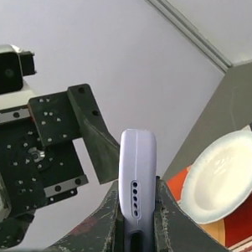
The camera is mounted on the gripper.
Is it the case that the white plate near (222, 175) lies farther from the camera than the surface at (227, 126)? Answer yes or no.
No
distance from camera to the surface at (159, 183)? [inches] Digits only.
5.3
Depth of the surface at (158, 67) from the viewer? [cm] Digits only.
95.3
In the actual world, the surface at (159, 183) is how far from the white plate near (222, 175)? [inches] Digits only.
21.6
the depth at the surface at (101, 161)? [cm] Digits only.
28.4
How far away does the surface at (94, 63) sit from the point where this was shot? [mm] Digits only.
896
